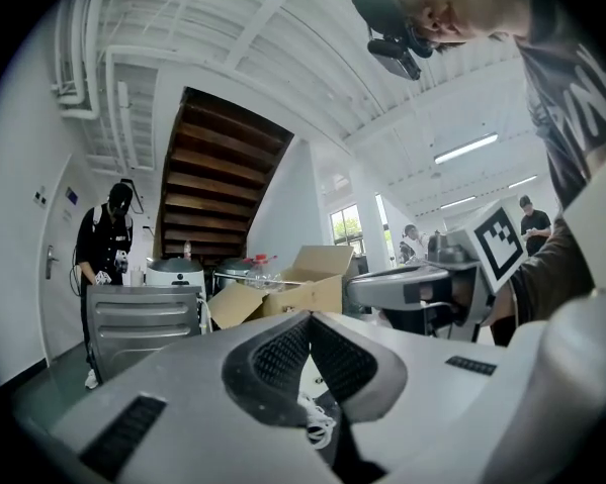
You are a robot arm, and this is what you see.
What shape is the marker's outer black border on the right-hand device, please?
Square, seen at a tilt

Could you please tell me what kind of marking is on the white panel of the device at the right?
A black-and-white square fiducial marker

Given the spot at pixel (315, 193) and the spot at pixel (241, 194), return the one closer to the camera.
the spot at pixel (315, 193)

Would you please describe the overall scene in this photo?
This is a wide-angle view of a bright white indoor space with exposed pipes and beams overhead and the underside of wooden stairs at the back. A gripper with dark textured pads fills the foreground, with an open cardboard box beyond it. A person wearing head-mounted gear leans in at the upper right, another dressed in dark clothing stands at the left, and others are in the background.

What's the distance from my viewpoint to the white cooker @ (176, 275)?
1.06 meters

